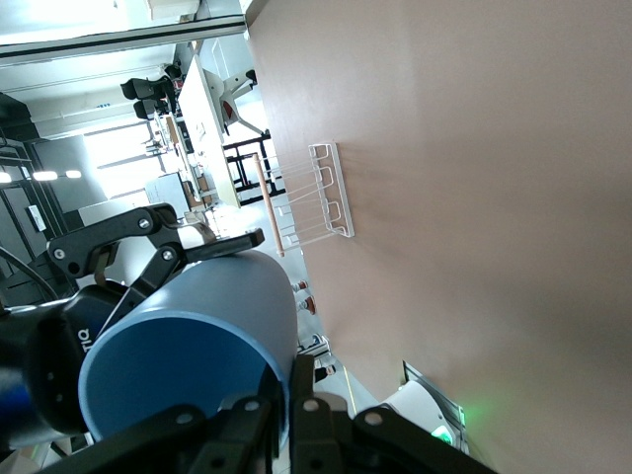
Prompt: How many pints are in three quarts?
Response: Six pints

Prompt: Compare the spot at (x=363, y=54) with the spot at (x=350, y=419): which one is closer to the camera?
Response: the spot at (x=350, y=419)

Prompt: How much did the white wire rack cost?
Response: The photo can't show that.

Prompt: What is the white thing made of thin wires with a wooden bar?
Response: A dish rack

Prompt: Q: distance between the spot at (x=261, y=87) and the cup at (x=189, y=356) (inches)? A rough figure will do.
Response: approximately 46 inches

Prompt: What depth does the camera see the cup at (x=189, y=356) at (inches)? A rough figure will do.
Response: approximately 7 inches

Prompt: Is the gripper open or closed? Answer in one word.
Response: Closed

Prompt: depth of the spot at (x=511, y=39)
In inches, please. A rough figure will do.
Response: approximately 16 inches

